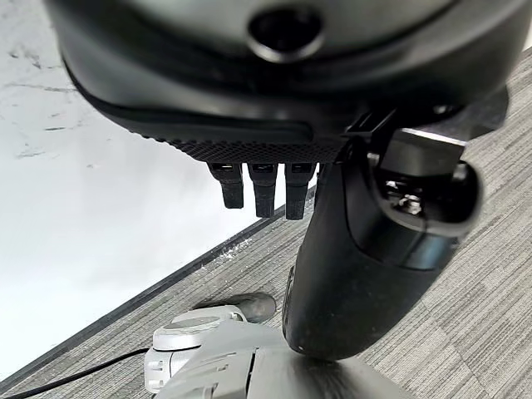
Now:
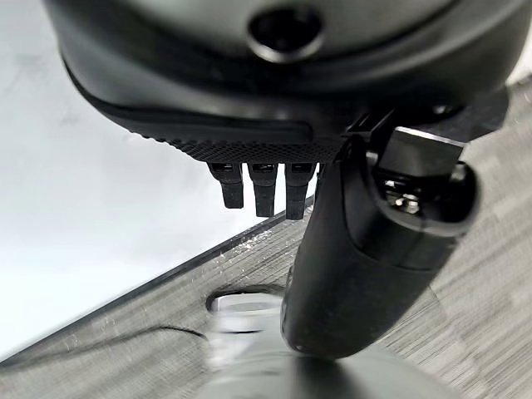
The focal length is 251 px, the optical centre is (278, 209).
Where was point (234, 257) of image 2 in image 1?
[216, 268]
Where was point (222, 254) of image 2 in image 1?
[203, 267]
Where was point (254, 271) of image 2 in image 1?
[238, 281]
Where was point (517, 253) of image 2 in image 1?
[487, 242]
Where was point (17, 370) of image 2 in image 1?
out of view
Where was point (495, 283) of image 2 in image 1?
[468, 272]
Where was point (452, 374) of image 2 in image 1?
[435, 362]
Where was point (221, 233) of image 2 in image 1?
[201, 246]
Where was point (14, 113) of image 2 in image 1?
out of view
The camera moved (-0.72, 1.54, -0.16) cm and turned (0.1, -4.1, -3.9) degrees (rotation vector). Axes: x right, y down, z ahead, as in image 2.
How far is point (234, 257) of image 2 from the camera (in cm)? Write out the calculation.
Same point in image 1: (216, 268)
Lens distortion: small
Without the rotation = (216, 268) rotated by (-0.1, 4.1, 3.9) degrees = (231, 264)
Parallax in y = 264 - 257 = 7 px, too small to triangulate
Estimated depth ~ 56.7 cm
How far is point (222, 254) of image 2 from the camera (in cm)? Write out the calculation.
Same point in image 1: (203, 267)
Lens distortion: small
Without the rotation = (203, 267) rotated by (-0.1, 4.1, 3.9) degrees = (218, 262)
Parallax in y = 262 - 254 = 8 px, too small to triangulate
Estimated depth ~ 56.2 cm
